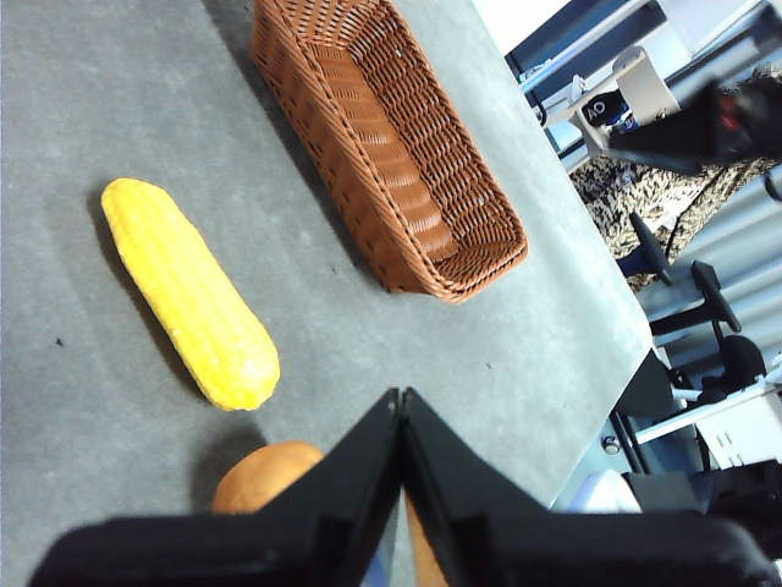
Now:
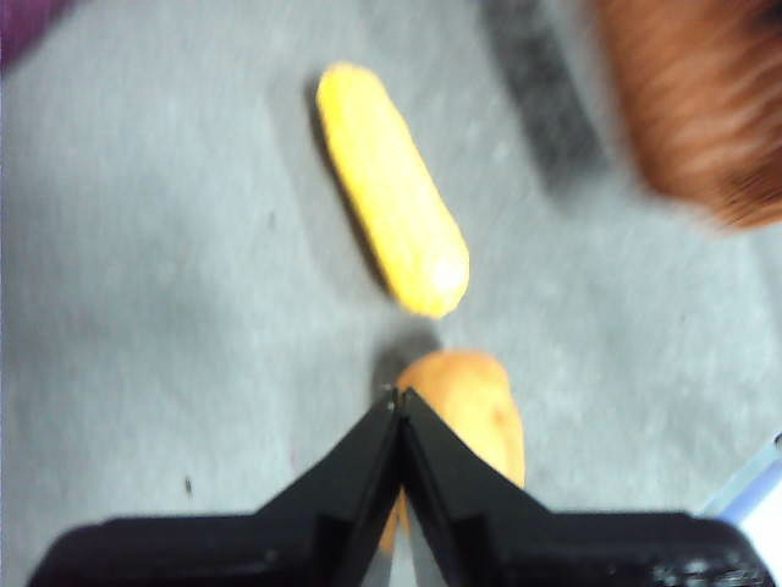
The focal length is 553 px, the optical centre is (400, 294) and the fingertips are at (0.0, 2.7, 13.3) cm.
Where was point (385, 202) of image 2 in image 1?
[183, 309]
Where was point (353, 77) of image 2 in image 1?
[137, 188]
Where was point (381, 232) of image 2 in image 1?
[184, 338]
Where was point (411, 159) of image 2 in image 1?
[207, 262]
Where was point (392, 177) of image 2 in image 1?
[189, 283]
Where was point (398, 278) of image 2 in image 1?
[208, 380]
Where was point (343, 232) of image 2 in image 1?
[144, 344]
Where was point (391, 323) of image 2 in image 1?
[206, 428]
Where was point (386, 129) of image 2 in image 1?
[178, 235]
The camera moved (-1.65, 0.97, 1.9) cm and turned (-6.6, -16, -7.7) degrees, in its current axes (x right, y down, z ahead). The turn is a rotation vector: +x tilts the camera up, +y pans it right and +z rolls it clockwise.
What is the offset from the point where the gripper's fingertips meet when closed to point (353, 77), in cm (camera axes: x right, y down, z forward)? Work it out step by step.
Match in image 1: (137, 188)
Lens distortion: small
Corrected for the turn = (137, 188) rotated by (6.6, 16, 7.7) degrees = (322, 109)
Disparity in y = 109 - 77 = 32 px
Pixels from centre = 109 - 294 = -185 px
Depth = (focal length · move down - pixels from centre · move ahead) / disparity = (553 · 0.97 - (-185) · 1.9) / 32 = (536.41 - (-351.5)) / 32 = 887.91 / 32 = 27.7 cm
Right of the camera = (x - centre x) · depth / focal length = (353 - 400) · 27.7 / 553 = -2.4 cm
Down from the camera = (y - centre y) · depth / focal length = (77 - 294) · 27.7 / 553 = -10.9 cm
Offset = (right, down, depth) - fingertips = (-2.4, -10.9, 27.7) - (0.0, 2.7, 13.3) = (-2.4, -13.6, 14.4) cm
Between the fingers? no
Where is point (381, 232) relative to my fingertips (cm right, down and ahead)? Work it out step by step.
Match in image 1: (184, 338)
Lens distortion: small
Corrected for the turn = (184, 338) rotated by (6.6, 16, 7.7) degrees = (349, 256)
Disparity in x = 349 - 381 = -32 px
Pixels from centre = 349 - 400 = -51 px
Depth = (focal length · move right - pixels from centre · move ahead) / disparity = (553 · (-1.65) - (-51) · 1.9) / (-32) = (-912.45 - (-96.9)) / (-32) = -815.55 / (-32) = 25.5 cm
Right of the camera = (x - centre x) · depth / focal length = (381 - 400) · 25.5 / 553 = -0.9 cm
Down from the camera = (y - centre y) · depth / focal length = (232 - 294) · 25.5 / 553 = -2.9 cm
Offset = (right, down, depth) - fingertips = (-0.9, -2.9, 25.5) - (0.0, 2.7, 13.3) = (-0.9, -5.6, 12.2) cm
Between the fingers? no
